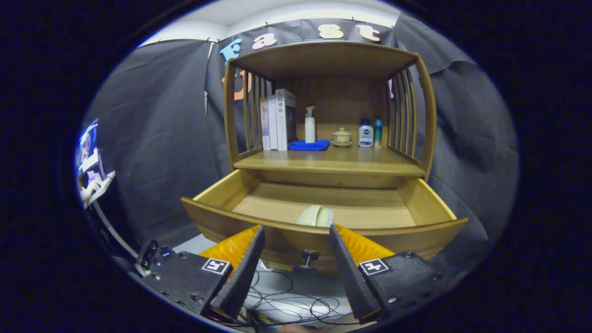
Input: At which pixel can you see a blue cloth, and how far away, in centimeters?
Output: (309, 145), 54.6cm
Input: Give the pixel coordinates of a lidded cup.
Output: (341, 137)
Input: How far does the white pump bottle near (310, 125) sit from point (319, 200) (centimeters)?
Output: 37.0cm.
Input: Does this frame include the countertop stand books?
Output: Yes.
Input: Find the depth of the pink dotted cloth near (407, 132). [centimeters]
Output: No pink dotted cloth in view, so I can't say.
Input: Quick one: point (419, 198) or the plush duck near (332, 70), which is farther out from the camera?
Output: I don't see the plush duck anywhere in the frame.
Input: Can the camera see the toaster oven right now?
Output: No.
